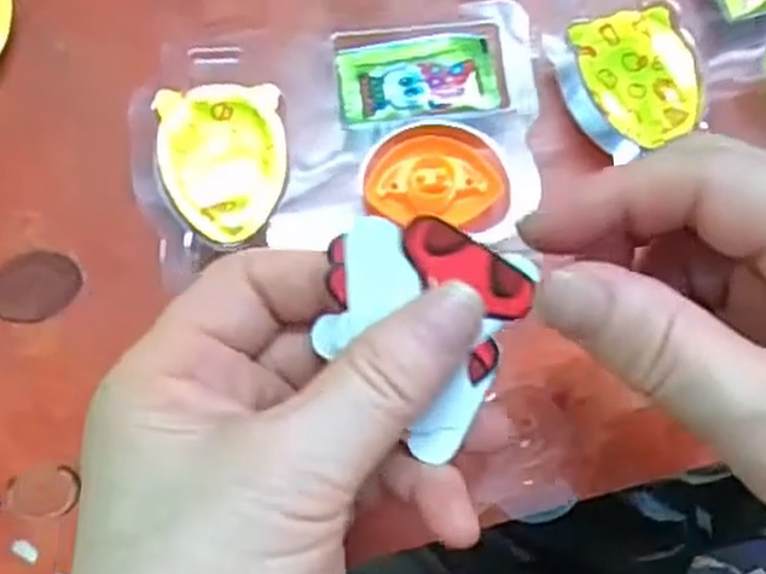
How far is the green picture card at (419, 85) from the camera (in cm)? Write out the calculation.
Edges: (337, 86), (497, 68)
True size ≈ 5.6 cm
Size in pixels = √((497 − 337)² + (86 − 68)²) = 161 px
Focal length ≈ 870 px
Depth = focal length × true size ÷ size in pixels = 870 × 5.6 ÷ 161 = 30.3 cm
